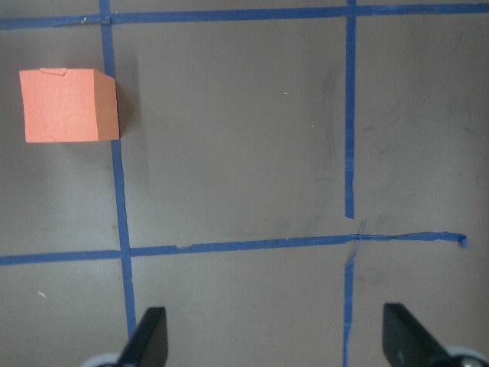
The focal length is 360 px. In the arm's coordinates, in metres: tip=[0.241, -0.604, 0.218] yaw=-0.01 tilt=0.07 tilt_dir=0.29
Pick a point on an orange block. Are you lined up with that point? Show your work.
Orange block: at (70, 103)
Going straight down, the gripper lands at: (245, 221)
Gap right in the picture ~ -0.147 m
Gap up in the picture ~ 0.118 m
Picture right, in the arm's axes = (cos(yaw), sin(yaw)) = (cos(-0.01), sin(-0.01)) = (1.000, -0.010)
Picture up, in the arm's axes = (-sin(yaw), cos(yaw)) = (0.010, 1.000)
Move = gap right * picture right + gap up * picture up = -0.147 * (1.000, -0.010) + 0.118 * (0.010, 1.000) = (-0.146, 0.119) m
New position = tip + move = (0.241, -0.604) + (-0.146, 0.119) = (0.095, -0.485) m
Distance to move = sqrt((-0.146)**2 + 0.119**2) = 0.188 m
Lined up (within 0.02 m)? 0.188 >= 0.02, so no
